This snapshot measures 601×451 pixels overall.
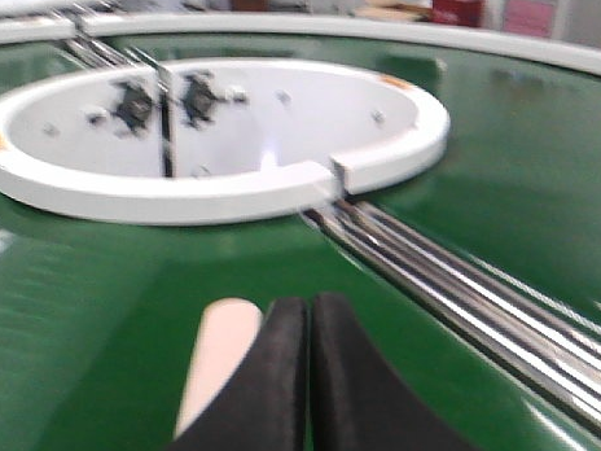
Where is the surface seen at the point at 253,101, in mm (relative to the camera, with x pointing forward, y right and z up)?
(1170, -86, 228)

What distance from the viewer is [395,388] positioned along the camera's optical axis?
0.091 meters

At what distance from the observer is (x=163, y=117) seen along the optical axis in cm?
113.3

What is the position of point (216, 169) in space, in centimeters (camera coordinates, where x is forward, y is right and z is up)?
(122.1, -15.8, 10.8)

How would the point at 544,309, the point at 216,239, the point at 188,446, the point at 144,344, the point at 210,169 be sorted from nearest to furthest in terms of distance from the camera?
the point at 188,446 < the point at 144,344 < the point at 544,309 < the point at 216,239 < the point at 210,169

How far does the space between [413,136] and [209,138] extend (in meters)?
0.497

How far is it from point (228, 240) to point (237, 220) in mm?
39

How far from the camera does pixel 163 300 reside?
0.541m

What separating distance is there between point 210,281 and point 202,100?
0.639 meters

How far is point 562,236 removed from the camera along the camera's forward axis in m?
0.660

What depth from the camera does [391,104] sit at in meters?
1.023

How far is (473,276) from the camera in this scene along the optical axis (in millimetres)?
587

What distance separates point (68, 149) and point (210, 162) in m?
0.289

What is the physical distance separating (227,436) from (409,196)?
2.225 ft

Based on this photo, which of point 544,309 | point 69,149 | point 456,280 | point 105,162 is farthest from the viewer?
point 105,162

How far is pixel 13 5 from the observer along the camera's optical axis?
184.7 centimetres

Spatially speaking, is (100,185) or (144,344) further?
(100,185)

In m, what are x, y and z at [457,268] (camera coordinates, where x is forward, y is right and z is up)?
(0.598, 0.146, -0.040)

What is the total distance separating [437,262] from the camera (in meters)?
0.609

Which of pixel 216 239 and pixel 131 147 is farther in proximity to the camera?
pixel 131 147

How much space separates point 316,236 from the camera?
646 millimetres

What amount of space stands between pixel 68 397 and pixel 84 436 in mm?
40

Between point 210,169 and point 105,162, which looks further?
point 210,169
